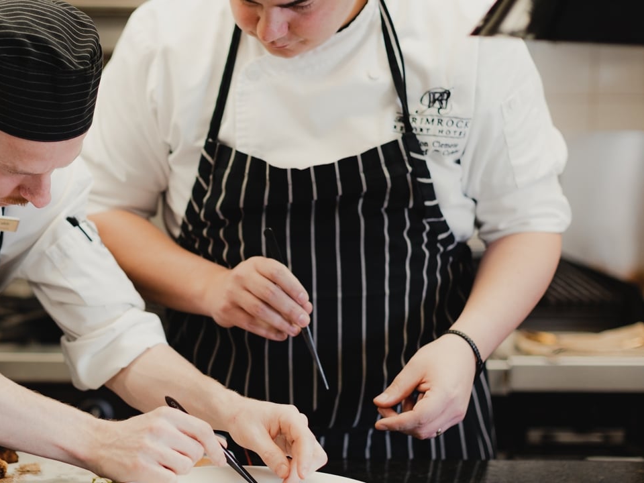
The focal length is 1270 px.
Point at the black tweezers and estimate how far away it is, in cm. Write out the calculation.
Location: (307, 328)
Endpoints: (267, 229), (327, 388)
Apparent size = sqrt((327 - 267)^2 + (388 - 229)^2) = 170 px
True size ≈ 20.4 cm
Depth = focal length * true size / apparent size = 1270 * 20.4 / 170 = 152.4 cm
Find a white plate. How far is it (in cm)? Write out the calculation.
Location: (256, 473)
Endpoints: (178, 477), (361, 482)
Apparent size = sqrt((361 - 178)^2 + (482 - 477)^2) = 183 px
True size ≈ 19.3 cm
Depth = focal length * true size / apparent size = 1270 * 19.3 / 183 = 133.9 cm
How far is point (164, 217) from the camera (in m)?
1.741
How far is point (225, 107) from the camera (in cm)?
159.3
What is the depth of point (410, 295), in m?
1.597
